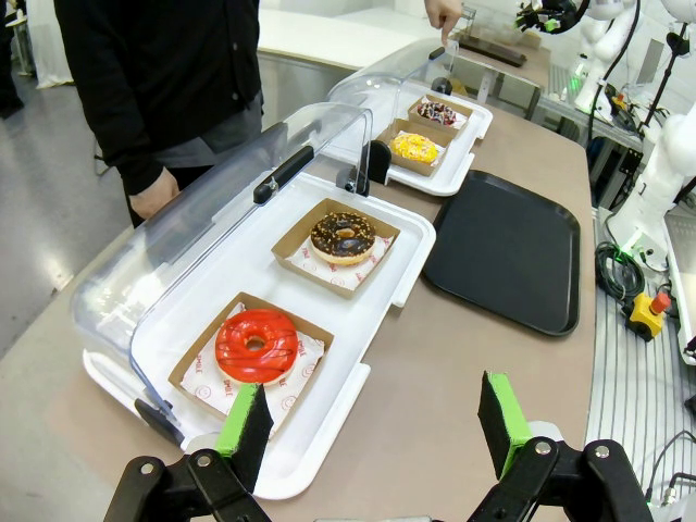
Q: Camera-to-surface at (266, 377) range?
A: 40.3 cm
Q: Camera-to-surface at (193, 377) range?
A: 41.2 cm
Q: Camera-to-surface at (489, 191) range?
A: 73.0 cm
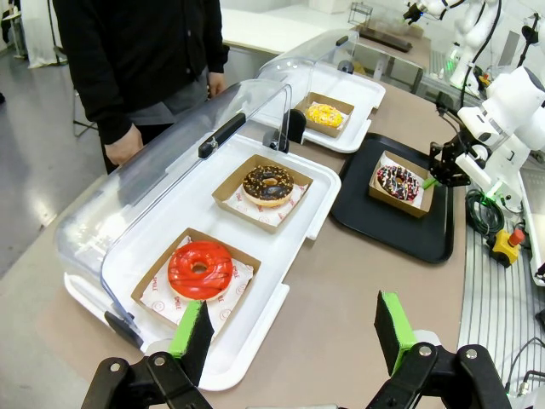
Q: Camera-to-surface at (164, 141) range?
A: 35.9 cm
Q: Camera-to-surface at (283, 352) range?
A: 38.5 cm
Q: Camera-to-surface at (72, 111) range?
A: 216.2 cm
